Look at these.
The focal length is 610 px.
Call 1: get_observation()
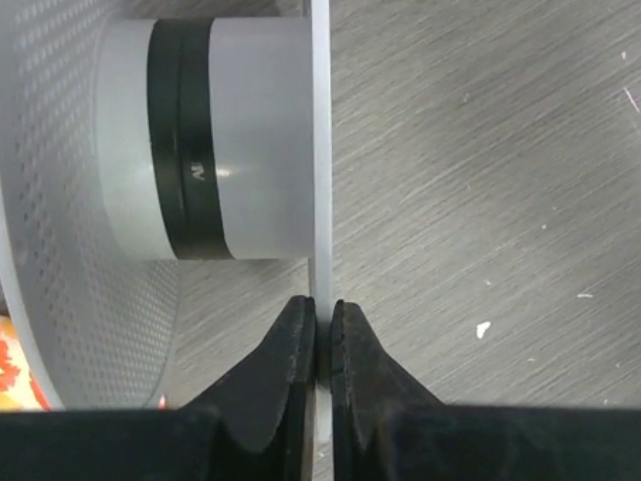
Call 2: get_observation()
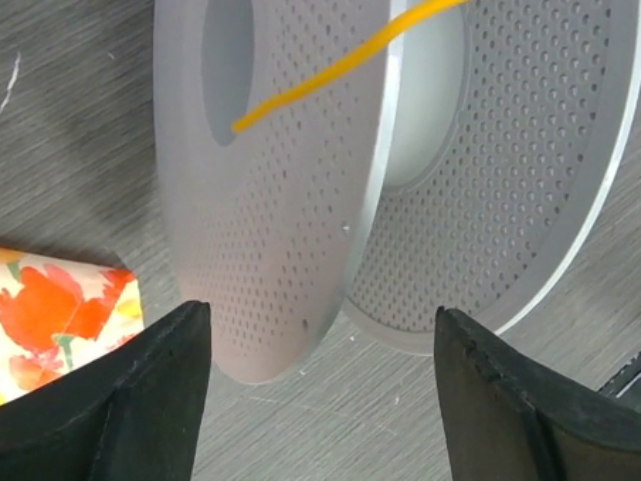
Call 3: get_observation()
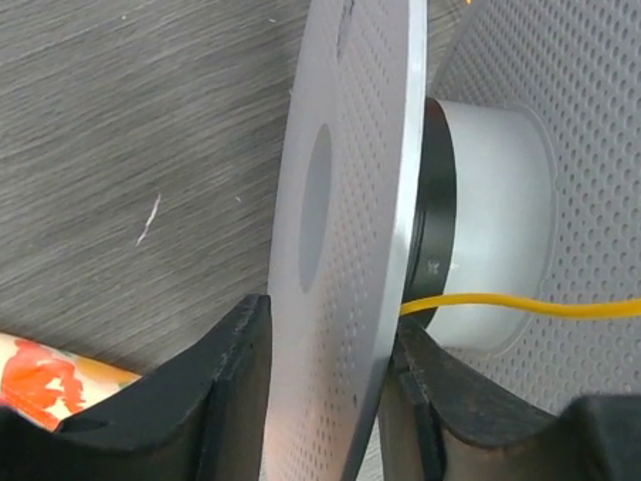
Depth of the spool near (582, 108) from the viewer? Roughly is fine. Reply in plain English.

The spool near (582, 108) is at a depth of 15 centimeters.

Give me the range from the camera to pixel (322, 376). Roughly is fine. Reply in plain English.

The image puts pixel (322, 376) at a depth of 14 centimeters.

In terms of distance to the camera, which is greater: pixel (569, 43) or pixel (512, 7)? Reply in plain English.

In terms of distance to the camera, between pixel (569, 43) and pixel (512, 7) the larger belongs to pixel (512, 7).

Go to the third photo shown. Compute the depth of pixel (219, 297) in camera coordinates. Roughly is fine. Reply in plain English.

The distance from the camera to pixel (219, 297) is 29 centimeters.

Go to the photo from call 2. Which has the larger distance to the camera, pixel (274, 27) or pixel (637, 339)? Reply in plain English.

Checking pixel (274, 27) against pixel (637, 339), the farther from the camera turns out to be pixel (637, 339).

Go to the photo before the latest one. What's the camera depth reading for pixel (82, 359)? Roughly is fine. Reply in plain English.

Along the camera's viewing axis, pixel (82, 359) is 26 centimeters out.

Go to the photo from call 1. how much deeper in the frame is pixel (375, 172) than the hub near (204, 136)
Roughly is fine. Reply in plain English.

Pixel (375, 172) is more remote from the camera than the hub near (204, 136) by 15 centimeters.

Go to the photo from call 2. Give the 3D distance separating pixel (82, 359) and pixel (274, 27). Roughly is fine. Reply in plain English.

The straight-line distance between pixel (82, 359) and pixel (274, 27) is 18 centimeters.

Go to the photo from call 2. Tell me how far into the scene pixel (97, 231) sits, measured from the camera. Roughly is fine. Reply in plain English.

Relative to the camera, pixel (97, 231) sits at a depth of 28 centimeters.

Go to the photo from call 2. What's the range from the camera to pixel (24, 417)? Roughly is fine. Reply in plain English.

Seen from the camera, pixel (24, 417) lies at a depth of 8 centimeters.

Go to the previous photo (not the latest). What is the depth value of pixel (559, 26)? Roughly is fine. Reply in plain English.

Pixel (559, 26) has a depth from the camera of 15 centimeters.

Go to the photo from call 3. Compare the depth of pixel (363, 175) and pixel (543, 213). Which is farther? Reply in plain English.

Comparing pixel (363, 175) with pixel (543, 213), the object at greater depth is pixel (543, 213).

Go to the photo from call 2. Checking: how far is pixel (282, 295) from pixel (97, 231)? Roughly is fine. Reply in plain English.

A string stretched from pixel (282, 295) to pixel (97, 231) would measure 16 centimeters.

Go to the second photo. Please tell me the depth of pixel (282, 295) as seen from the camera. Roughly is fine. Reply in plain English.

The distance between the lens and pixel (282, 295) is 15 centimeters.

